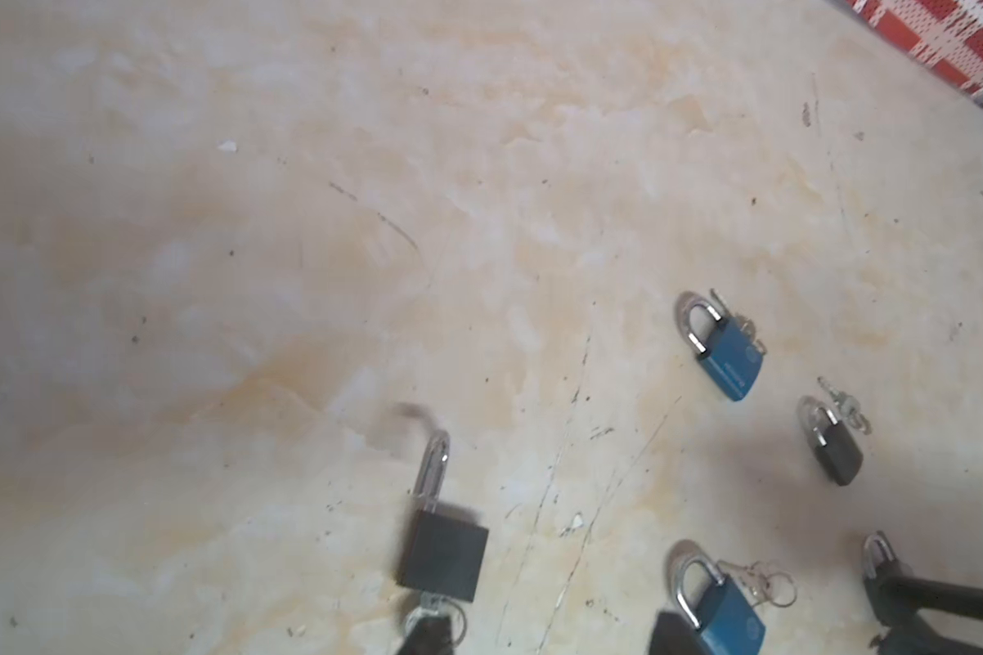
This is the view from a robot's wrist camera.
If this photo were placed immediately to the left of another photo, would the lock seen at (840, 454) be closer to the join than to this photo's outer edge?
Yes.
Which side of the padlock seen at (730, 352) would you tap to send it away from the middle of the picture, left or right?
Left.
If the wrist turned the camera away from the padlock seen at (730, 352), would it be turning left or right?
Left.
